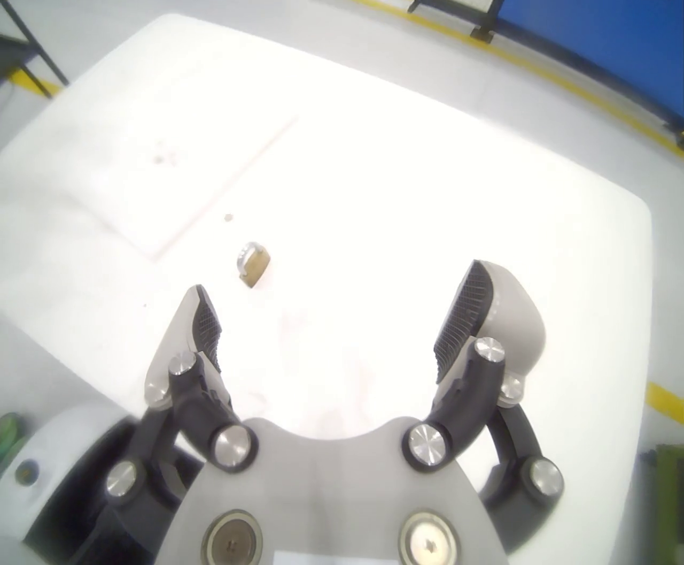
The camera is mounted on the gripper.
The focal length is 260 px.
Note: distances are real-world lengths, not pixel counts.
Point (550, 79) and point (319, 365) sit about 214.3 cm from each other.
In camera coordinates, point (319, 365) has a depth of 28.3 cm.
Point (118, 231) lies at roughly 31.8 cm from the camera.
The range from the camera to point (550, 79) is 142.6 cm.
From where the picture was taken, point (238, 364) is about 27.8 cm away.
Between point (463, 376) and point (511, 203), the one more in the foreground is point (463, 376).
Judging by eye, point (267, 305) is 30.0 cm from the camera.
